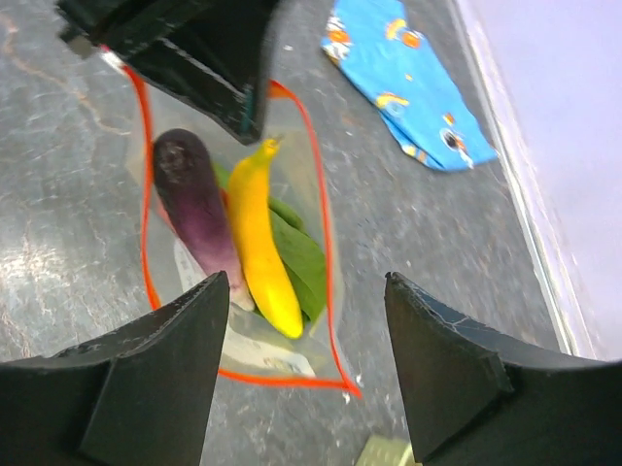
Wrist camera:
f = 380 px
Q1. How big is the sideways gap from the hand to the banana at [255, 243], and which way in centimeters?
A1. 4.5 centimeters to the left.

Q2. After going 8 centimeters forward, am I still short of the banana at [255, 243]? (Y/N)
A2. Y.

